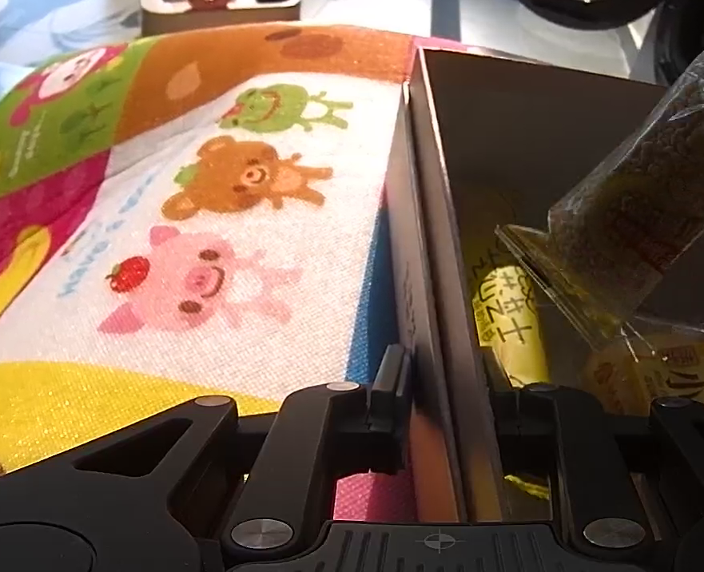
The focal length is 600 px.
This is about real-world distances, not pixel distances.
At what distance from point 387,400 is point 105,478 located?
0.054 metres

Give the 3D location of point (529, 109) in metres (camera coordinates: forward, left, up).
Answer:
(0.218, -0.068, 0.068)

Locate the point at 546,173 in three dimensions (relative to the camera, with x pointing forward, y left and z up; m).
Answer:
(0.233, -0.080, 0.046)

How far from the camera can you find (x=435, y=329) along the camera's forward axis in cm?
13.4

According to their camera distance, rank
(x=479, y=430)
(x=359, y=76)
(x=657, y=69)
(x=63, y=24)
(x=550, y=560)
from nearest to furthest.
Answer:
(x=550, y=560), (x=479, y=430), (x=359, y=76), (x=657, y=69), (x=63, y=24)

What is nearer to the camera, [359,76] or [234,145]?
[234,145]

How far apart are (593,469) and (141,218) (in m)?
0.214

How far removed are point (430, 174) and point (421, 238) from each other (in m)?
0.018

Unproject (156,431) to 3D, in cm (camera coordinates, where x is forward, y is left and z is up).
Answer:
(8.5, 3.0, -2.2)

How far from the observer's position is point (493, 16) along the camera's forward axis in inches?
67.99

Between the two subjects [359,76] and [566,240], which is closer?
[566,240]

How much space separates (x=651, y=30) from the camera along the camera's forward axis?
1.353m

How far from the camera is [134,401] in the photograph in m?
0.178

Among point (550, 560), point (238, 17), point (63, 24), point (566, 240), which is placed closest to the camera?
point (550, 560)

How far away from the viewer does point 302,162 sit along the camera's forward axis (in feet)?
0.842

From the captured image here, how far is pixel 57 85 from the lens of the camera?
17.40 inches

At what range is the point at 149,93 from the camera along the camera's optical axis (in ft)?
1.226

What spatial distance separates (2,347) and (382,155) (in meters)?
0.185

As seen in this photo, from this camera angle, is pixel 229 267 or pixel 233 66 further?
pixel 233 66

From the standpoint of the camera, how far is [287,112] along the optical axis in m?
0.285

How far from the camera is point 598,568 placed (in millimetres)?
55

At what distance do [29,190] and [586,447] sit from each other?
424 mm

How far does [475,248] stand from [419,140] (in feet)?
0.168
